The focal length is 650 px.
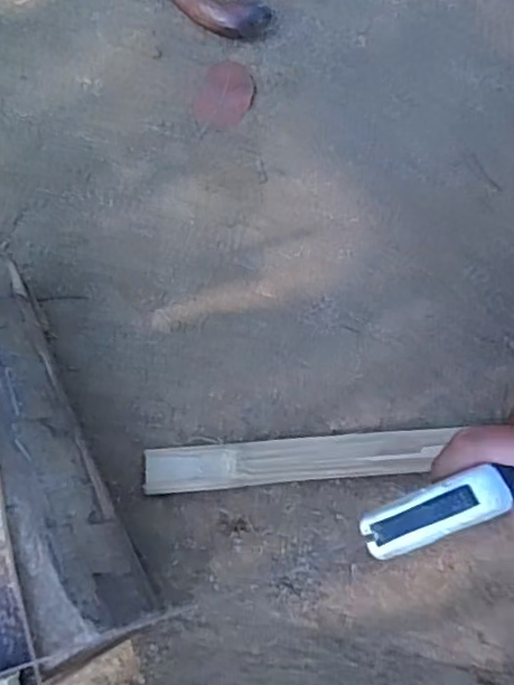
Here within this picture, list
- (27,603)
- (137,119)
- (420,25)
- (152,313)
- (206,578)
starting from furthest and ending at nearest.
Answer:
(420,25), (137,119), (152,313), (206,578), (27,603)

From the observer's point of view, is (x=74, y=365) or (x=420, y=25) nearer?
(x=74, y=365)

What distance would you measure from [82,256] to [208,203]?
0.133m

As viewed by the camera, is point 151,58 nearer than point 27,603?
No

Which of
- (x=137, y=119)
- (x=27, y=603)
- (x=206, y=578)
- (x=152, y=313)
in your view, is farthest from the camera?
(x=137, y=119)

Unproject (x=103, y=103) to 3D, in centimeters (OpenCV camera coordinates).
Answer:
(-16.2, -25.3, 64.6)

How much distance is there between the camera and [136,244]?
0.602 m

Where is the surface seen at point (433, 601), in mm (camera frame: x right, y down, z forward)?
(125, 182, 511)

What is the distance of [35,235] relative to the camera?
59.0 centimetres

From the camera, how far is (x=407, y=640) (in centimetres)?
50.2

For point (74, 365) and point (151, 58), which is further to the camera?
point (151, 58)

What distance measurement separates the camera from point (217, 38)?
68.0 centimetres

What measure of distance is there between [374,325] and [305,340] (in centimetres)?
6.3

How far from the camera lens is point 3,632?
0.361 m

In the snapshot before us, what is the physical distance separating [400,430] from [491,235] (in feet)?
0.700

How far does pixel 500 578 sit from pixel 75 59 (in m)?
0.618

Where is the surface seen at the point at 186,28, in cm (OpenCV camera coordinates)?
(-7.9, -35.2, 68.0)

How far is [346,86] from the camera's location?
0.676m

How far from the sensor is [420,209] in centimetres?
63.0

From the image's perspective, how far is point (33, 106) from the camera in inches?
25.12

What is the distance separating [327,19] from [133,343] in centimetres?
44.3

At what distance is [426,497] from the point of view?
35.6cm

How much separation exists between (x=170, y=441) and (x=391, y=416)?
182 mm
